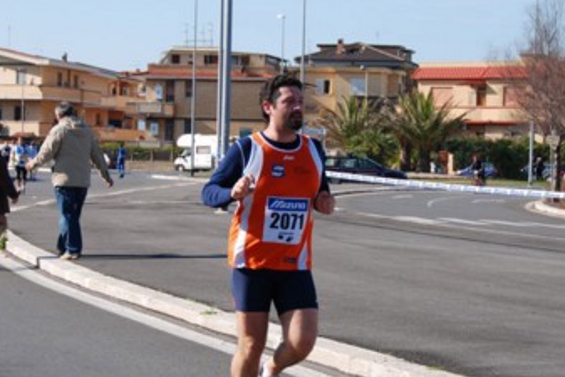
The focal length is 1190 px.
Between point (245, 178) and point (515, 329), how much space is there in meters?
4.19

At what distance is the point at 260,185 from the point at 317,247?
1165 cm

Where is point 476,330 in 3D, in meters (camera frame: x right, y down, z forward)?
(1.50, 1.10, 9.15)

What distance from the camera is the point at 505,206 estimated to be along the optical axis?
41.8 m

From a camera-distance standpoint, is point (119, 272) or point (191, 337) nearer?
point (191, 337)

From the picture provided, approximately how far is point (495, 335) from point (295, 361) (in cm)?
326

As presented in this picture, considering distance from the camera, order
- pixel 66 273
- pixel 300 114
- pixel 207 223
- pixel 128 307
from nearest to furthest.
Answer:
pixel 300 114 → pixel 128 307 → pixel 66 273 → pixel 207 223

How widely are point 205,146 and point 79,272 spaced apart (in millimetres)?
60040

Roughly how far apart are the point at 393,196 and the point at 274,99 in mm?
40476

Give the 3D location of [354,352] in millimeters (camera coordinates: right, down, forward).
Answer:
(485, 1107, 8003)

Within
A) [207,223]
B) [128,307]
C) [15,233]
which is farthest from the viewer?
[207,223]

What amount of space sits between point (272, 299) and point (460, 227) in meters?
19.5

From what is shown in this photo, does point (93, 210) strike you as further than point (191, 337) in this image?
Yes

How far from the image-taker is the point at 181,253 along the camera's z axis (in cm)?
1549

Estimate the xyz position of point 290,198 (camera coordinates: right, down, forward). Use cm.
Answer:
(4, 5, 595)

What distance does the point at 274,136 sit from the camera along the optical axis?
19.6 feet

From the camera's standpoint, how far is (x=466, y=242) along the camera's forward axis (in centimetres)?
1973

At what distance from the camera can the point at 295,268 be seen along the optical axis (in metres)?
5.93

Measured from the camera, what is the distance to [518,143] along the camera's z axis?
7539 cm

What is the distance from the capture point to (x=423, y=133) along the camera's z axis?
7193cm

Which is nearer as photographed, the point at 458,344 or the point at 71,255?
the point at 458,344

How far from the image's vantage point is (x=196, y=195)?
1416 inches

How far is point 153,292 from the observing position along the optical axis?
11255mm
